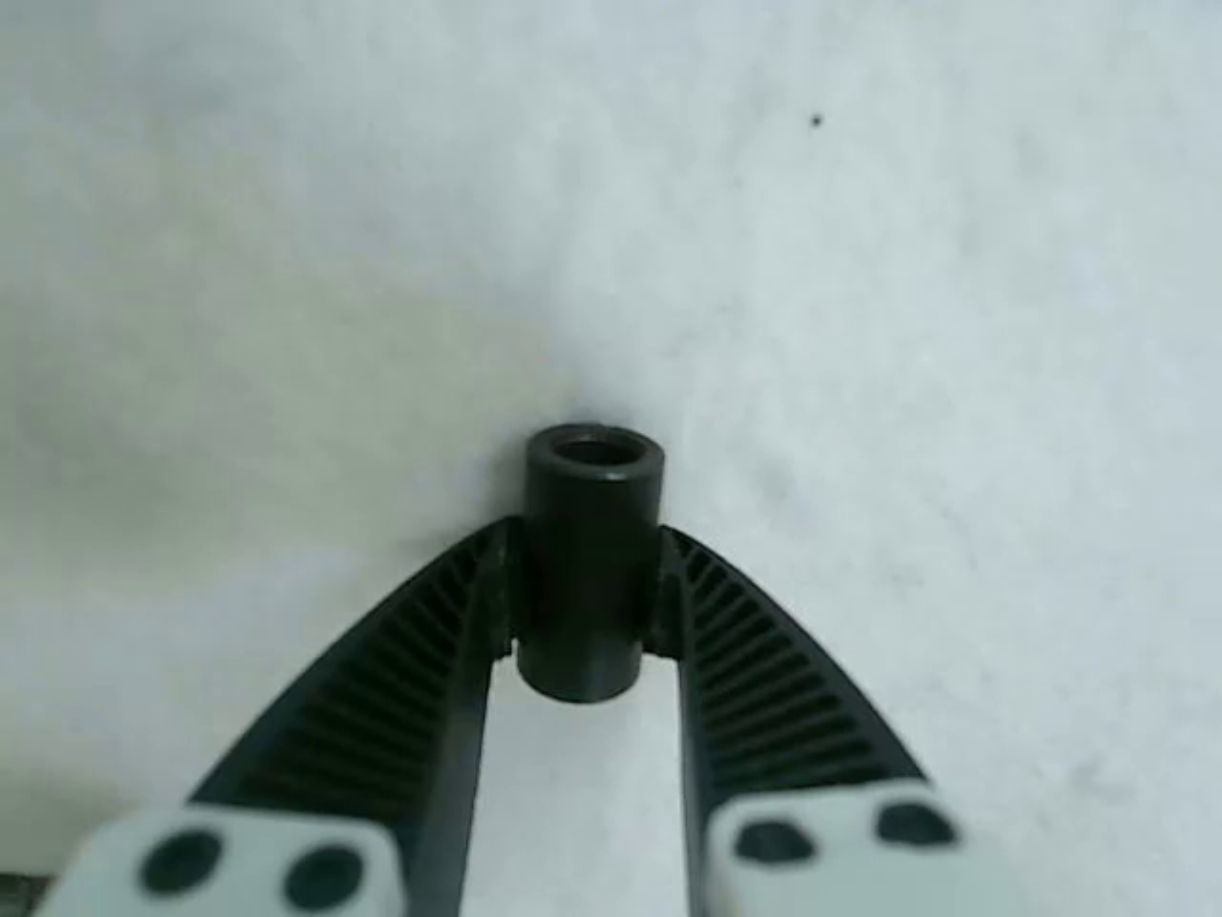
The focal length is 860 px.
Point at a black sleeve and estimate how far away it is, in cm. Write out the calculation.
Location: (592, 512)
Endpoints: (529, 560), (655, 565)
Size in pixels = √((655 - 529)² + (565 - 560)²) = 126 px
True size ≈ 1.9 cm
Distance from the camera = focal length × true size / size in pixels = 860 × 1.9 / 126 = 13.0 cm
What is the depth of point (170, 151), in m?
0.125
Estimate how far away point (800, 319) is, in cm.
14.1
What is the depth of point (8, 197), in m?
0.126
